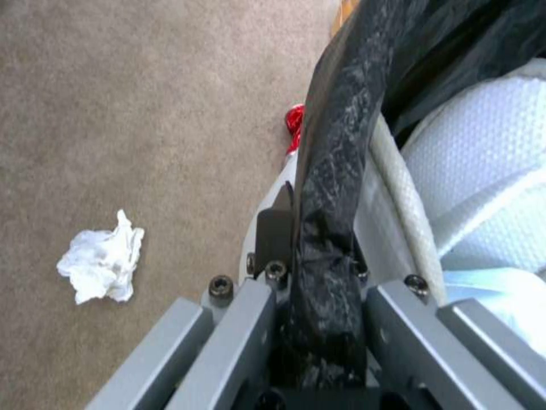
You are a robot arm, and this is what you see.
nearer the camera? the surface at (x=182, y=221) or the crumpled tissue at (x=103, y=265)
the crumpled tissue at (x=103, y=265)
How far does the surface at (x=196, y=53) lie from the point of view of this shot, in inches?
22.7 inches
Estimate the depth separation of the surface at (x=288, y=147) relative to the surface at (x=17, y=394). Measure in inches.
9.8 inches
what's the real distance the surface at (x=245, y=115) to the crumpled tissue at (x=103, y=265)
Measure in inches.
12.8 inches
